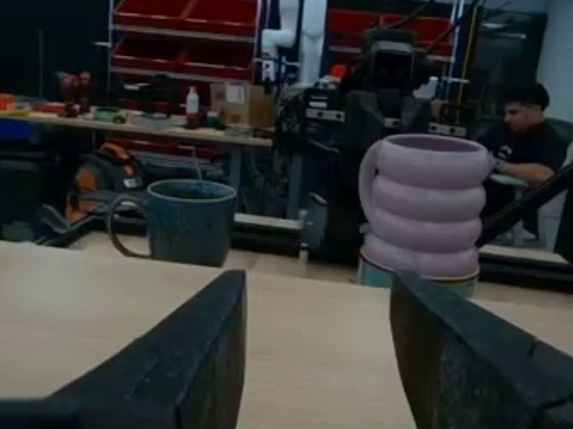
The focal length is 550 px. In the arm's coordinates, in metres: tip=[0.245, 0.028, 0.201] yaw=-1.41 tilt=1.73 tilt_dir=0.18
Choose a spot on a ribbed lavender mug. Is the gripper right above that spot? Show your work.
Ribbed lavender mug: at (423, 172)
Where the gripper would land: below the image
Gap right in the image ≈ 0.097 m
Gap up in the image ≈ 0.302 m
Image right, in the arm's axes = (cos(yaw), sin(yaw)) = (cos(-1.41), sin(-1.41)) = (0.160, -0.987)
Image up, in the arm's axes = (-sin(yaw), cos(yaw)) = (0.987, 0.160)
Move = gap right × image right + gap up × image up = 0.097 × (0.160, -0.987) + 0.302 × (0.987, 0.160) = (0.314, -0.047) m
Target = tip + move = (0.245, 0.028) + (0.314, -0.047) = (0.559, -0.019) m
Distance to move = √(0.314² + (-0.047)²) = 0.317 m
Lined up (within 0.02 m)? 0.317 ≥ 0.02, so no
